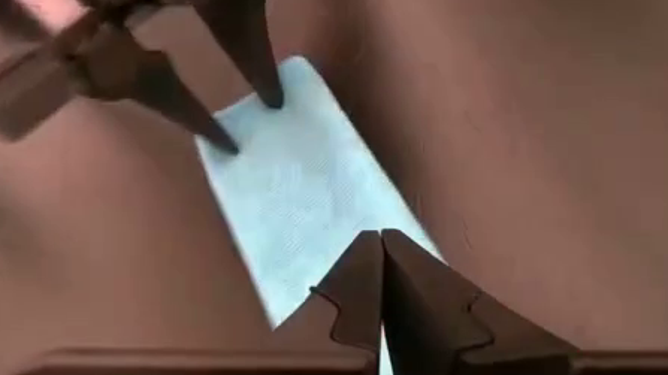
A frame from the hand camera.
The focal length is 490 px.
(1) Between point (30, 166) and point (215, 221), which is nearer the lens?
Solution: point (215, 221)
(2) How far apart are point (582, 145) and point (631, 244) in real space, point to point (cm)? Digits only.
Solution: 4.4
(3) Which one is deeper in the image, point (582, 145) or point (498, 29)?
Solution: point (498, 29)
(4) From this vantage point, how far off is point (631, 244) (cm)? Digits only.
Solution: 18.1
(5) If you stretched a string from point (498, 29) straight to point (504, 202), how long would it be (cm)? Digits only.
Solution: 9.1
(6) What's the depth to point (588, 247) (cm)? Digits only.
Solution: 18.6
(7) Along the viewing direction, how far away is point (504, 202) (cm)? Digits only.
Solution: 20.5
